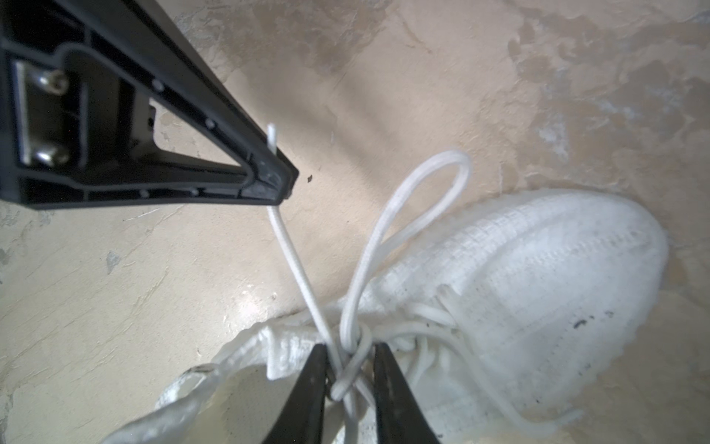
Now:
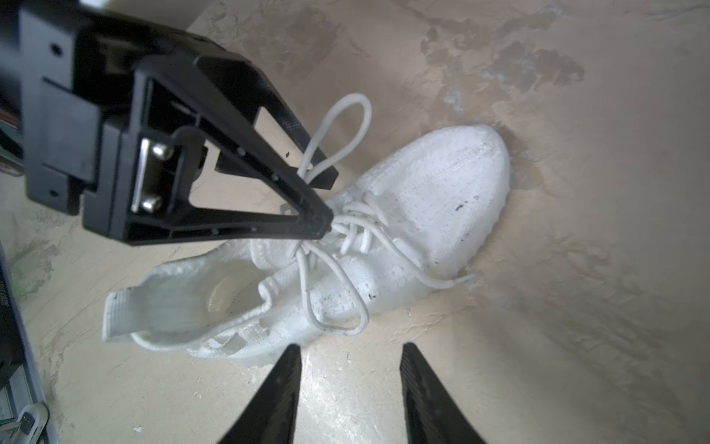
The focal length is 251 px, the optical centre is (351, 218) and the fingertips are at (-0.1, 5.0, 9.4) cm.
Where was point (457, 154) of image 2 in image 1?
[579, 236]
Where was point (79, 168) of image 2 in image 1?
out of view
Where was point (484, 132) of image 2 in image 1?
[634, 215]
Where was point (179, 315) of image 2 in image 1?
out of view
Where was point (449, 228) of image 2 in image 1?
[560, 351]
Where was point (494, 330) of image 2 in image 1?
out of view
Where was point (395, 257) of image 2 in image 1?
[479, 389]
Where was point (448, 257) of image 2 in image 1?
[556, 395]
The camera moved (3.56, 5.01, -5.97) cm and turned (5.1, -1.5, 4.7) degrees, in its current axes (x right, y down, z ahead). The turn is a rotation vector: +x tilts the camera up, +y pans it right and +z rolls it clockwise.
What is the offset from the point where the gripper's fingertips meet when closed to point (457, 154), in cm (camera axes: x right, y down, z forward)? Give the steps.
Match in image 1: (579, 236)
Lens distortion: small
Corrected for the turn = (579, 236) rotated by (-5.1, 1.5, -4.7) degrees = (595, 240)
Parallax in x = 595 - 457 = 138 px
Pixels from centre = 595 - 351 = 244 px
Depth = (focal length * move right - pixels from centre * move ahead) / parallax = (251 * 3.56 - 244 * (-5.97)) / 138 = (893.56 - (-1456.68)) / 138 = 2350.24 / 138 = 17.0 cm
Right of the camera: about 7.2 cm
Down from the camera: about -4.1 cm
From the fingertips = (right, down, depth) - fingertips = (7.2, -4.1, 17.0) - (-0.1, 5.0, 9.4) = (7.3, -9.1, 7.6) cm
Between the fingers? no
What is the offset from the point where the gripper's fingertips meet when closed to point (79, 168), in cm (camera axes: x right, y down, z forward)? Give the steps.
Match in image 1: out of view, so can't triangulate
Estimated depth: about 8.3 cm
Right of the camera: about -9.0 cm
Down from the camera: about -1.5 cm
From the fingertips = (right, down, depth) - fingertips = (-9.0, -1.5, 8.3) - (-0.1, 5.0, 9.4) = (-8.9, -6.5, -1.1) cm
Between the fingers? no
